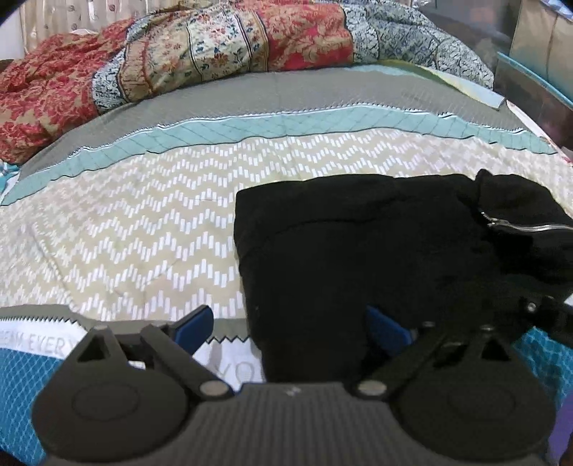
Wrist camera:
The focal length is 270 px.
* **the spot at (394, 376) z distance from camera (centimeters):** 6.3
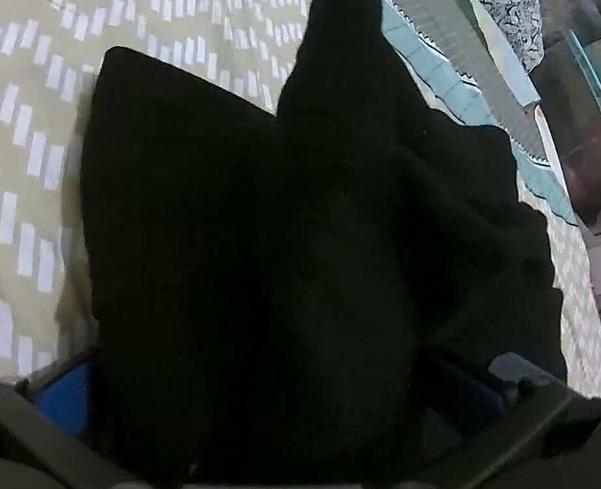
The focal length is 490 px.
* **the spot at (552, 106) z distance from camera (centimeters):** 84.3
